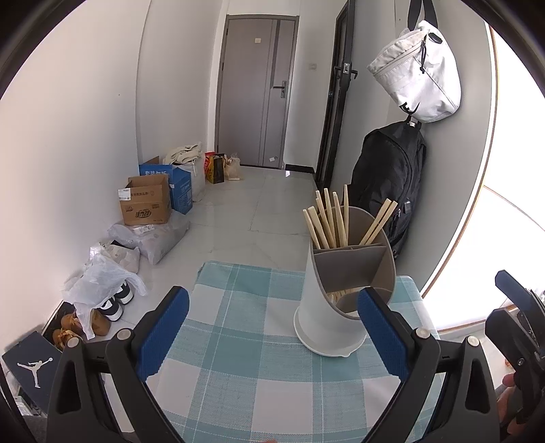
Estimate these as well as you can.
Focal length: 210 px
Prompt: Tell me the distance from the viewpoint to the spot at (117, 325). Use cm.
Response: It's roughly 60 cm from the lens.

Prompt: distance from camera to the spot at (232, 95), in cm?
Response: Around 203 cm.

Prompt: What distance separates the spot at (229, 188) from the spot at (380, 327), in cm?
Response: My estimate is 184 cm.

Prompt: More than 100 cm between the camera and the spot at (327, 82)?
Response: Yep.

